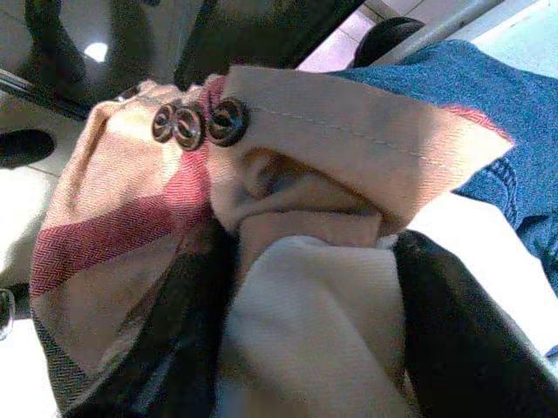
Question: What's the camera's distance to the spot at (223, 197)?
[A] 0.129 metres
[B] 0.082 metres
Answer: [B] 0.082 metres

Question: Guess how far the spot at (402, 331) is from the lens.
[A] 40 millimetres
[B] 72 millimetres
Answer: [B] 72 millimetres

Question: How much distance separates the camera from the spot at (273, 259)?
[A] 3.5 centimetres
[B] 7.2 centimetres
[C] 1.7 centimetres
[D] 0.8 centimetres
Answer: [B] 7.2 centimetres

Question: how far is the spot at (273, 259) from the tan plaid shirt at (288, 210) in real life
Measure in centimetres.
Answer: 1.2 centimetres

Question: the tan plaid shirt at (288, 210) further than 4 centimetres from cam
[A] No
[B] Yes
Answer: [B] Yes

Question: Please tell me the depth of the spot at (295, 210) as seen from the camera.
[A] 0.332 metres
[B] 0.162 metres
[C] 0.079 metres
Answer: [C] 0.079 metres

